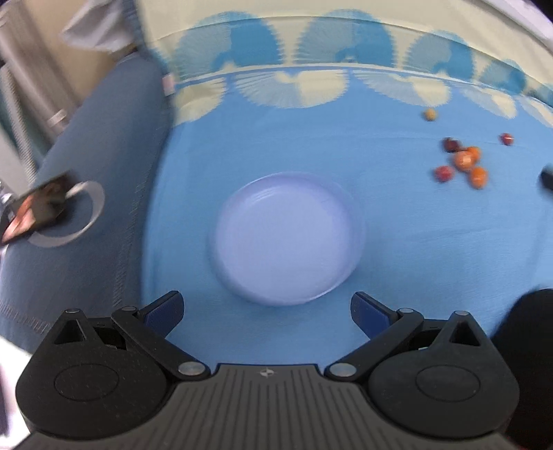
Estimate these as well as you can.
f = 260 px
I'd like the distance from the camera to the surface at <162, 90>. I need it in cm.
Maybe 50.9 cm.
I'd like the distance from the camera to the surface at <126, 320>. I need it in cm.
Maybe 8.0 cm.
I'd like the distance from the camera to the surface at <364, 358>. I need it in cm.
Maybe 6.4 cm.
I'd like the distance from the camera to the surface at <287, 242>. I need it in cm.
Maybe 36.5 cm.
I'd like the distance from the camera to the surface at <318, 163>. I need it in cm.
Maybe 44.0 cm.
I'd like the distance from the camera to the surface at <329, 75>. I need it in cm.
Maybe 55.5 cm.
